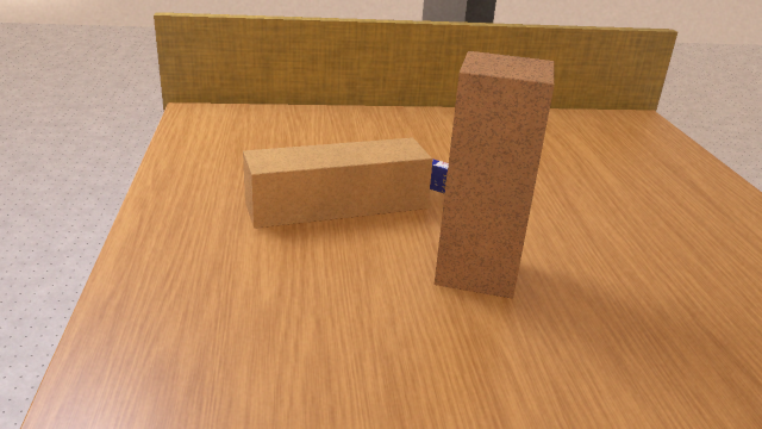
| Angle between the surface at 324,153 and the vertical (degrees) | 90 |
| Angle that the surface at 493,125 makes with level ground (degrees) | 90 |
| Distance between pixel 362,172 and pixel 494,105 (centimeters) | 22.6 |
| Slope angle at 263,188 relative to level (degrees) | 90 |
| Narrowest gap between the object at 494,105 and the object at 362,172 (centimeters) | 9.1 |
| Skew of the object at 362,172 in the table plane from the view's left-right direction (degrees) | 19 |
